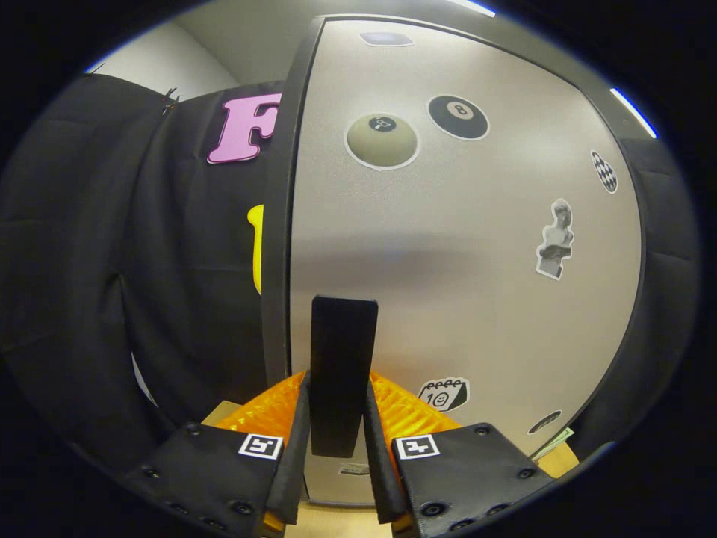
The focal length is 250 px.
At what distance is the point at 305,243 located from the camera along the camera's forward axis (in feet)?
0.441

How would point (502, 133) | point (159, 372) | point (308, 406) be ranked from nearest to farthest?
point (308, 406) < point (502, 133) < point (159, 372)

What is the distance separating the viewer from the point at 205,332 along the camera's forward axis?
639mm

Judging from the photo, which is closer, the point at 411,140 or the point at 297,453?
the point at 297,453

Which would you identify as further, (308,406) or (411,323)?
(411,323)

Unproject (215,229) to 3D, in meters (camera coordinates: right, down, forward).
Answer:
(-0.449, -0.148, 0.651)

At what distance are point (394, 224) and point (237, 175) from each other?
0.757m

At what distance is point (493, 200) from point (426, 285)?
75 mm

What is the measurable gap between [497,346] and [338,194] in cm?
15.3

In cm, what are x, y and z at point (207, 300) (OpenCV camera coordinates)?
(-47.6, 11.3, 64.1)

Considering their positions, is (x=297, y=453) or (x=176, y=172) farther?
(x=176, y=172)

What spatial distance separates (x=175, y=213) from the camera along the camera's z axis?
608mm

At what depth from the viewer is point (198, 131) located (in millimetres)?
613

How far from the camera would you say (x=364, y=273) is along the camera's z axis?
0.444ft

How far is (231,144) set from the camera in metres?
0.647

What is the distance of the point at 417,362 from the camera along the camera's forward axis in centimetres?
14.1

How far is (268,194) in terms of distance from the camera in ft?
0.430

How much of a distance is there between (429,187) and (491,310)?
9.4 centimetres

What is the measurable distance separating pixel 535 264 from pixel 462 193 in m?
0.074

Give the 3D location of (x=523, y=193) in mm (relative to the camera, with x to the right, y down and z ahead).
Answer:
(112, -57, 125)

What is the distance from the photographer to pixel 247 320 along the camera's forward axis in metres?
0.672

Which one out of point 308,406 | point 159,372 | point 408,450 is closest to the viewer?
point 408,450

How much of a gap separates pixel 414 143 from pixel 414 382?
0.571ft
